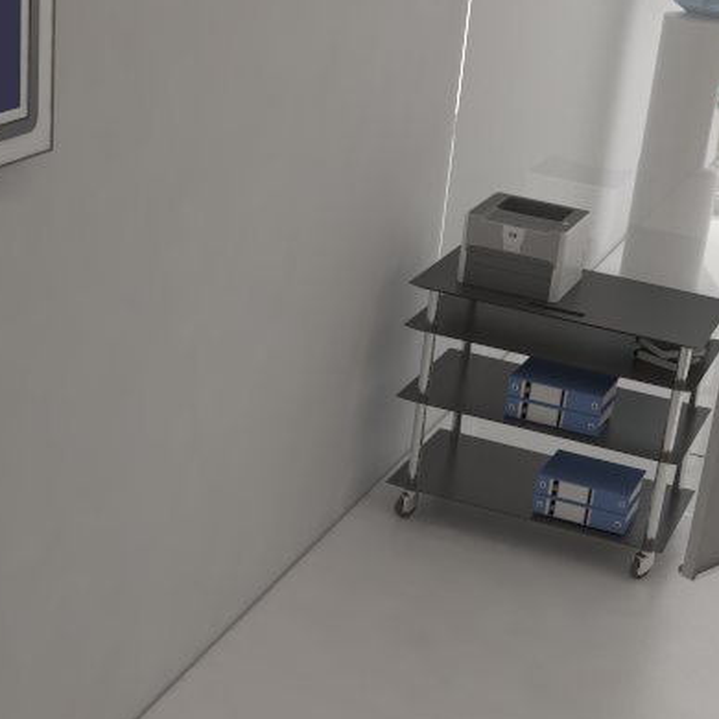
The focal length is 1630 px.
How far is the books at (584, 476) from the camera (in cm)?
557.4
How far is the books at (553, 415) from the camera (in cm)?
551.6
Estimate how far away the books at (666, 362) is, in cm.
540.2
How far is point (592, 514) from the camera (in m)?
5.564
